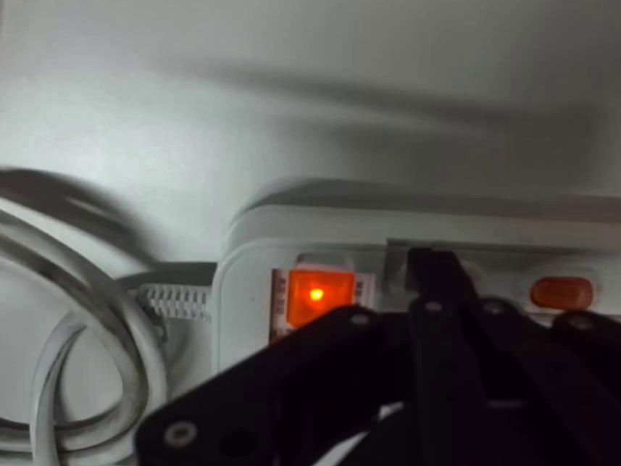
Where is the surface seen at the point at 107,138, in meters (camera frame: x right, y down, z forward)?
(-0.071, -0.033, 0.192)

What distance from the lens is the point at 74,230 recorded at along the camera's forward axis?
204 mm

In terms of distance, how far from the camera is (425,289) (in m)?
0.14

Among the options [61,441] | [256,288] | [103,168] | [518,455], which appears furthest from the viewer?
[61,441]

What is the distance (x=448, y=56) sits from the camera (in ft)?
0.60

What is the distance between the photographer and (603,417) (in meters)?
0.08

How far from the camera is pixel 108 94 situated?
0.611 ft

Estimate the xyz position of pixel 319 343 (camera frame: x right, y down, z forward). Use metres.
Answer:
(0.002, 0.023, 0.111)

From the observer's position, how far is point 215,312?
0.18m

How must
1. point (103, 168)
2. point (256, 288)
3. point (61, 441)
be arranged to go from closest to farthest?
point (256, 288) → point (103, 168) → point (61, 441)

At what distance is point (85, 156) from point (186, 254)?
5.0 centimetres

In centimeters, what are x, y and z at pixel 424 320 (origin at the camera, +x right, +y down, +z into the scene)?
(2.6, 2.0, 12.0)

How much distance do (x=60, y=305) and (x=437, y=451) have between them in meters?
0.18

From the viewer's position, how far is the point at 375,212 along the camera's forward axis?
0.631 feet

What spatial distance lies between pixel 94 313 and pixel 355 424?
0.327 feet

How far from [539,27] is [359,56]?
0.06 meters

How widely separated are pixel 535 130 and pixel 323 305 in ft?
0.34

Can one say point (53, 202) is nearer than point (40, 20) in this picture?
No

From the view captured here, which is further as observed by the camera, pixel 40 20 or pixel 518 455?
pixel 40 20

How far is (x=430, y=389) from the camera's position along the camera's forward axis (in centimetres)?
9.0

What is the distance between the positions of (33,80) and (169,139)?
1.86 inches

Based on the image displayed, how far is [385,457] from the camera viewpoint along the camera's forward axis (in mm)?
84
